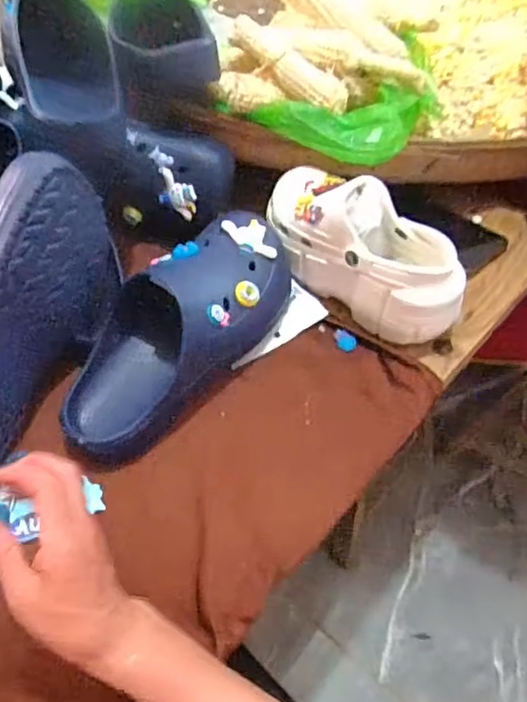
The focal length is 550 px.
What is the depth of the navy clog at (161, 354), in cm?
52.2
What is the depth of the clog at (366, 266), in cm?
55.2
